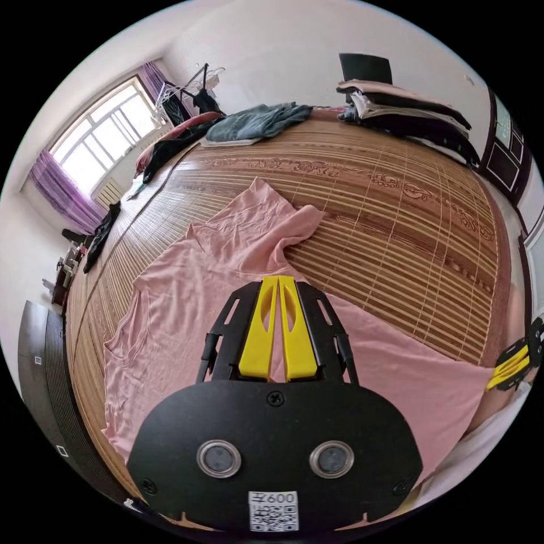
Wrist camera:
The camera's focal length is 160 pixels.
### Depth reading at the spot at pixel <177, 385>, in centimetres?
24.3 cm

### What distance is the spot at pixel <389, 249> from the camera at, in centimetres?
24.4 cm

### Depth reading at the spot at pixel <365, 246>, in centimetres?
26.2 cm

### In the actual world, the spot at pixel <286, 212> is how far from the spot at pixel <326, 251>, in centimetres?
12.5 cm

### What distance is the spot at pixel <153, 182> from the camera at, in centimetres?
70.6 cm

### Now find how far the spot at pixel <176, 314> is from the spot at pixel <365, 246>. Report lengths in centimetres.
40.5 cm

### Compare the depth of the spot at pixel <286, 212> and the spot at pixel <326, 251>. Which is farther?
the spot at pixel <286, 212>

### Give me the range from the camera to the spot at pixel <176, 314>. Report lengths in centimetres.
30.8 cm

